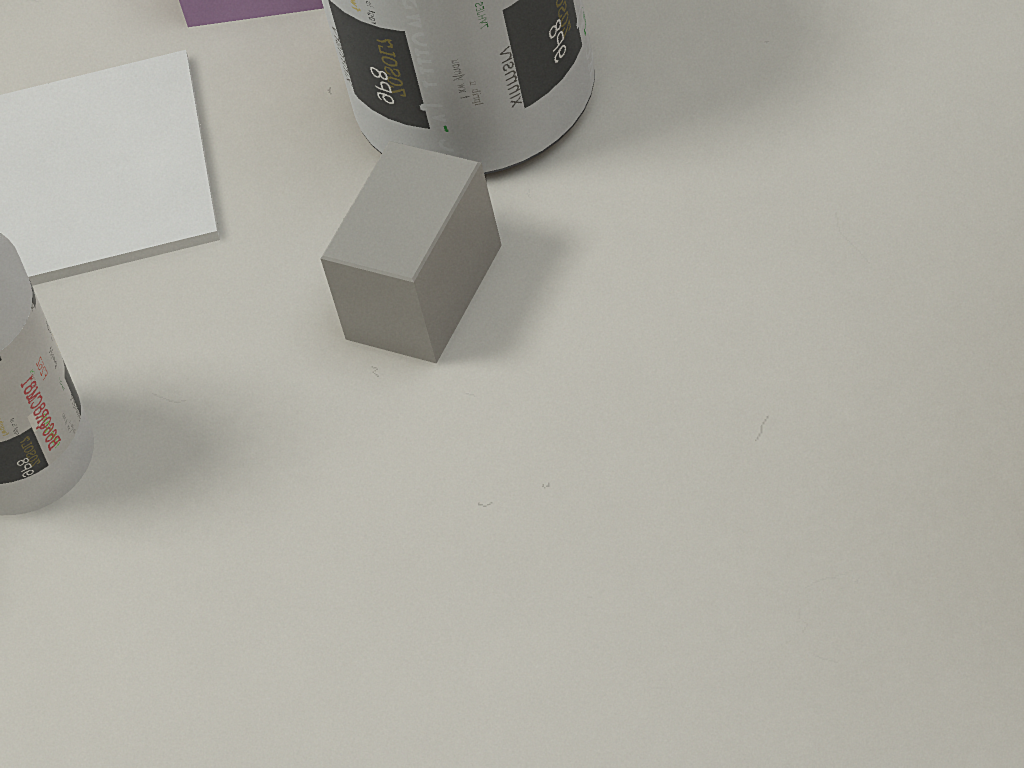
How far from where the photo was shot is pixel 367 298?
0.95 meters

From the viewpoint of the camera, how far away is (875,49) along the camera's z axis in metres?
1.01

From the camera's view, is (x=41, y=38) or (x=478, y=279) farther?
(x=41, y=38)

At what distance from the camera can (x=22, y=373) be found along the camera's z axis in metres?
0.91

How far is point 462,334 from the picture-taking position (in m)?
0.97

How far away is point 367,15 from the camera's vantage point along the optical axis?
0.95m

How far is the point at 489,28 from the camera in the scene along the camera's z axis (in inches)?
37.47

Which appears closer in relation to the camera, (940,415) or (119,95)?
(940,415)

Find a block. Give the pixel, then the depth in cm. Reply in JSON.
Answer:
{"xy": [412, 251], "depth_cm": 93.8}

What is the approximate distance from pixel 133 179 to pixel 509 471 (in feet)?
0.54

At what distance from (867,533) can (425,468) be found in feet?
0.41

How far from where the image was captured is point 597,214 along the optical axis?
98.6 centimetres

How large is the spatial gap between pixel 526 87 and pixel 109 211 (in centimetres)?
13.4

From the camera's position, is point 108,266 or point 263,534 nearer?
point 263,534

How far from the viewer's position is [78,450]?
3.117 ft

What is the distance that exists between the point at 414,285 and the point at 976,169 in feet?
0.56

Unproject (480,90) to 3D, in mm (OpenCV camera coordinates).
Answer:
(-9, -84, 969)

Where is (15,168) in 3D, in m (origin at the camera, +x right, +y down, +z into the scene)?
(-0.151, -0.065, 1.028)
